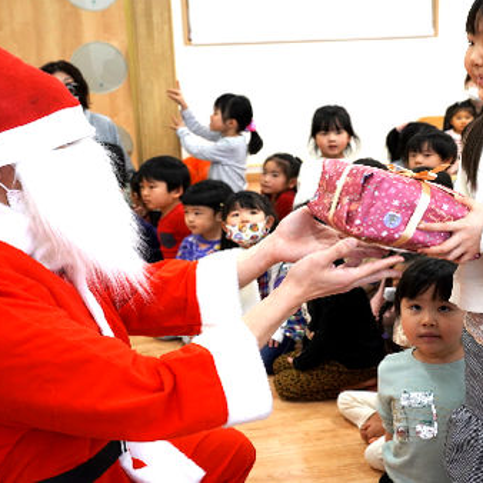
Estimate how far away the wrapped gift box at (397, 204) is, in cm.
111.7
